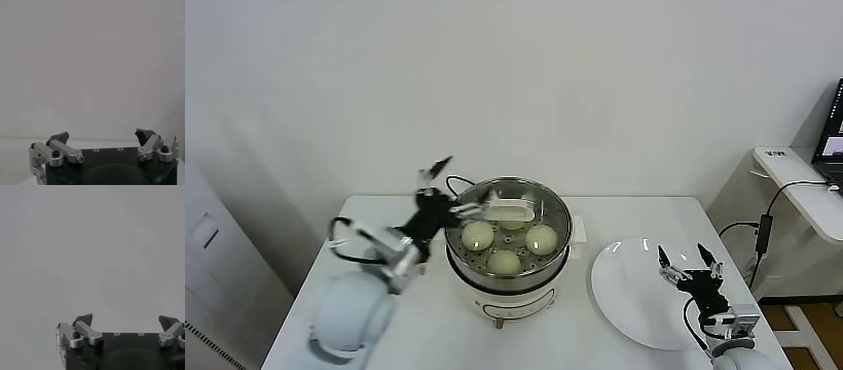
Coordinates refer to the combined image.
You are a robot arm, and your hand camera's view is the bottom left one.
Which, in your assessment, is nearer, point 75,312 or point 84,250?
point 75,312

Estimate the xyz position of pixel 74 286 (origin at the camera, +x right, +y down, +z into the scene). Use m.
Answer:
(-0.056, 0.030, 0.546)

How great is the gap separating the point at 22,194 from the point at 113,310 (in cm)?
47.6

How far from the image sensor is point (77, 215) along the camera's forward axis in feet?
1.97

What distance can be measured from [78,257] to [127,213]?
0.933 feet

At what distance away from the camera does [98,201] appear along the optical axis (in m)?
0.64

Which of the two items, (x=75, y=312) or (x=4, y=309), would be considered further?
(x=75, y=312)

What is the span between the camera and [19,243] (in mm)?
527

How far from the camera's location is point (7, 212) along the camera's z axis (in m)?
0.54

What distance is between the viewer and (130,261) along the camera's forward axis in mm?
619

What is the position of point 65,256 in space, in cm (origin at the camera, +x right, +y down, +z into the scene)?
(-8.5, -7.0, 55.9)

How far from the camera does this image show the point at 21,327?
484 millimetres

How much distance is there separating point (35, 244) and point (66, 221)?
13.0 centimetres

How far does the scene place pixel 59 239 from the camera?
0.56 m

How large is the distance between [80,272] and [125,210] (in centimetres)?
32.5

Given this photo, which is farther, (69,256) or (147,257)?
(147,257)

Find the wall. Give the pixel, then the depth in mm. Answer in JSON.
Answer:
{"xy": [126, 319], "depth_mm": 573}

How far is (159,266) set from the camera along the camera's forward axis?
0.64 metres
